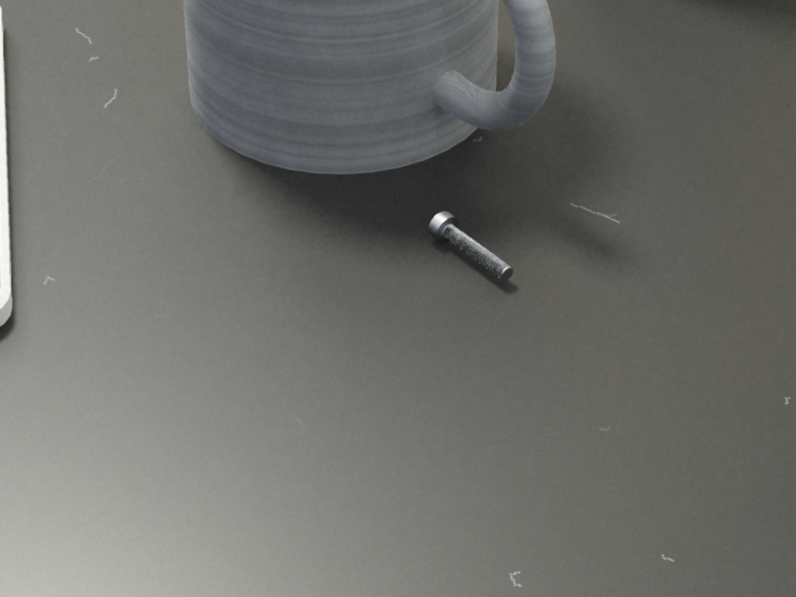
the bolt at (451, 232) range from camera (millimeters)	600
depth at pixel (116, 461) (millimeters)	542
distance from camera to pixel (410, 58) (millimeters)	611
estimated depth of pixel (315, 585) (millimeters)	511
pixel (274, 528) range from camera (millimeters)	525
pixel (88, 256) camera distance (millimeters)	601
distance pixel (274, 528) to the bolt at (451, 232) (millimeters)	108
